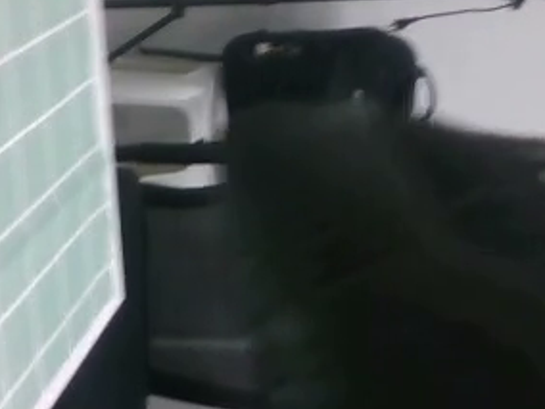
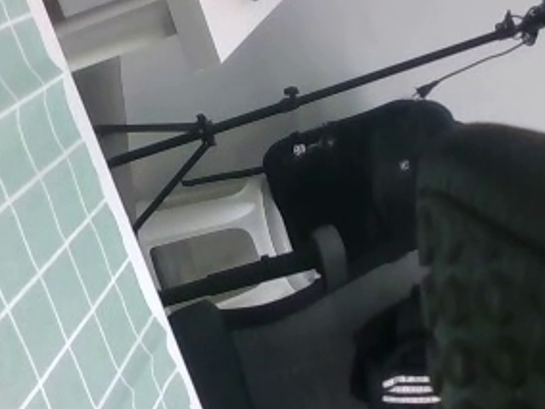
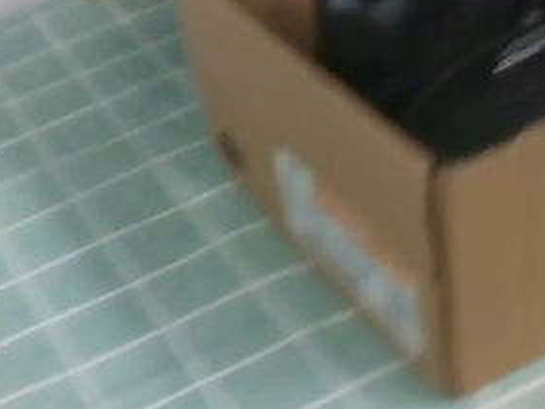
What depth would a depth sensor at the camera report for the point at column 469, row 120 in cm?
About 49 cm
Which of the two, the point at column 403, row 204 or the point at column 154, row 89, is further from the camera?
The point at column 154, row 89
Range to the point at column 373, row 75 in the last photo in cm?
About 54 cm
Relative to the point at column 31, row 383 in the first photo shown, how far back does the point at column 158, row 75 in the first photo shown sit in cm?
About 177 cm
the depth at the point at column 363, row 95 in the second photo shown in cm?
About 242 cm
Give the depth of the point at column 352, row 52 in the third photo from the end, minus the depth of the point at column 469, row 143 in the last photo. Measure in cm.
166 cm
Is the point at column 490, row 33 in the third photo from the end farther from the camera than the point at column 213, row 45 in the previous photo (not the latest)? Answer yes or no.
Yes
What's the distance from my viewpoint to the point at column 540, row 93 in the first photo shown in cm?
About 244 cm
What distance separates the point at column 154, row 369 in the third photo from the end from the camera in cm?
About 199 cm
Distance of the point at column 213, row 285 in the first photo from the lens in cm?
About 193 cm
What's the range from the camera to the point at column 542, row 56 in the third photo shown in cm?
About 49 cm
